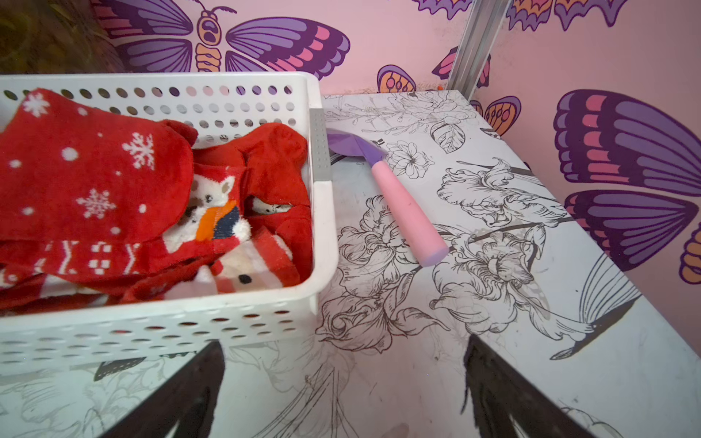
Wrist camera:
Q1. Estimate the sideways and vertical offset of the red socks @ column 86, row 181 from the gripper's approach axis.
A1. 14.5 cm left, then 4.2 cm up

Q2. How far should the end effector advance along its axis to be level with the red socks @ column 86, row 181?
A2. 6.7 cm

